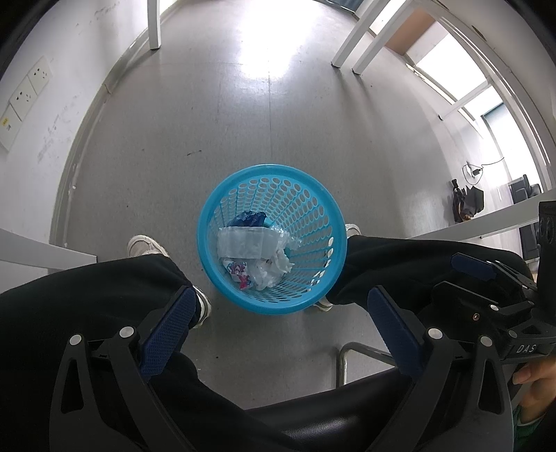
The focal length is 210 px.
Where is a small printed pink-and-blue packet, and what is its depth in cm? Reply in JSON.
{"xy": [240, 273], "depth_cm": 42.1}
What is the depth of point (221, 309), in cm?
51.6
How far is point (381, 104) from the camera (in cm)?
96.5
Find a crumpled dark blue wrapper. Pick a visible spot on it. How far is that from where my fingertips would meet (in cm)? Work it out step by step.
Where the fingertips would meet: at (280, 287), depth ≈ 13.1 cm
Crumpled dark blue wrapper: at (251, 219), depth ≈ 47.6 cm
Ahead = object depth - fingertip depth = 47.6 - 13.1 = 34.5 cm
Right of the fingertips ≈ -6.5 cm
Down from the fingertips ≈ -6.1 cm
Total distance = √(ahead² + right² + down²) = √(34.5² + (-6.5)² + (-6.1)²) = 35.6 cm
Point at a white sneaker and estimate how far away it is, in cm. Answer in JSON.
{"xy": [146, 245], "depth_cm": 43.7}
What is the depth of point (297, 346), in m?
0.547
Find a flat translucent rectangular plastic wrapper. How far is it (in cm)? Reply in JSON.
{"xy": [245, 243], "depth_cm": 45.9}
